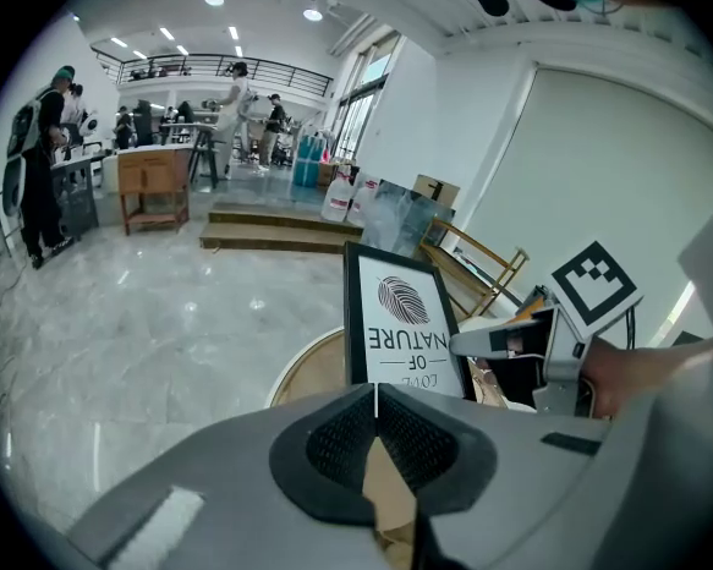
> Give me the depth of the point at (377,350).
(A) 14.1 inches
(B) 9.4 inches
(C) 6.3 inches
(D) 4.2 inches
C
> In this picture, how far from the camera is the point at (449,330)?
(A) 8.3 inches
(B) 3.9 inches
A
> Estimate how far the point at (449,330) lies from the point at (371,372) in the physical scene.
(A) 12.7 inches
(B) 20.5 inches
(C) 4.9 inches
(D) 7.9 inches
C
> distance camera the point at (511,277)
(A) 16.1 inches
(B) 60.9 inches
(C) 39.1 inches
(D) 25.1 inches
C
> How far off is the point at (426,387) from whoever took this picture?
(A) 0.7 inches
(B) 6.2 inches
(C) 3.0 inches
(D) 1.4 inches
B
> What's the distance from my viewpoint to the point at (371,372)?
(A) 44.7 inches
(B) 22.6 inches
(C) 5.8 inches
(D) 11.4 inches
C
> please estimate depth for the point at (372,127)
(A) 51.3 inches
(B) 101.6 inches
B
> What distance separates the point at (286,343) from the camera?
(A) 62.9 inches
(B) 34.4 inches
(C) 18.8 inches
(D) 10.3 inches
B
